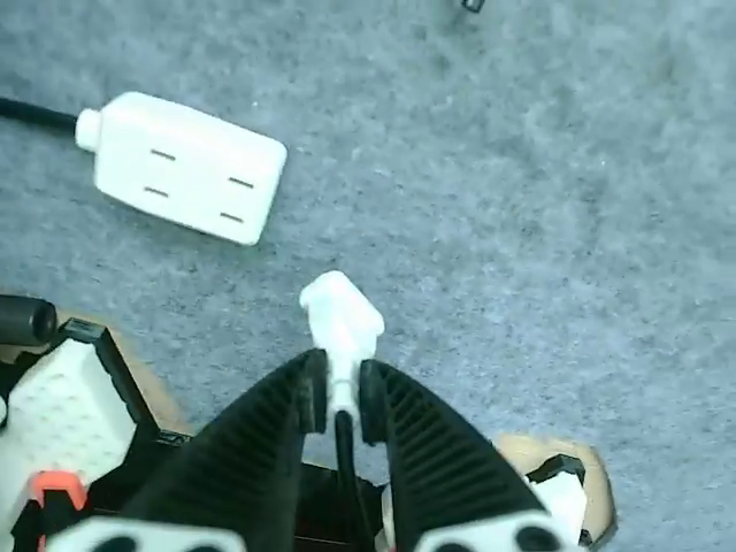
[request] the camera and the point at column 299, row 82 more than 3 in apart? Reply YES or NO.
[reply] YES
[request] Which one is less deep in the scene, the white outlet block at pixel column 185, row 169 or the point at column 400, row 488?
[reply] the point at column 400, row 488
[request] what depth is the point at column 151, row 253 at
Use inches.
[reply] ~7.0 in
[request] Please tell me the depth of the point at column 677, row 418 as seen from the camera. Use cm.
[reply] ~24.4 cm
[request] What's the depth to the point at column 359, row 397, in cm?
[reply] ~12.4 cm
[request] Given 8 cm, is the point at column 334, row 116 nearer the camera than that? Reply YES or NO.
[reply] NO
